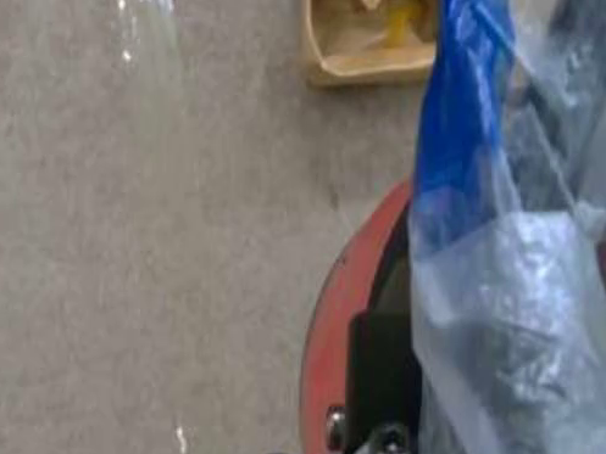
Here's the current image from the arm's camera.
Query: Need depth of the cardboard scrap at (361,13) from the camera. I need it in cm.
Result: 50 centimetres
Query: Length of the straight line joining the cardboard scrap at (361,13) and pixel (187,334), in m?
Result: 0.24 metres
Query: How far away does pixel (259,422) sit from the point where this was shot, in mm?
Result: 425 millimetres
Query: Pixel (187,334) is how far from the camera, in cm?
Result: 44 centimetres
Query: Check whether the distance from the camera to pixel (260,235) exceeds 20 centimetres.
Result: yes
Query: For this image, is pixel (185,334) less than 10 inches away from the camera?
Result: no
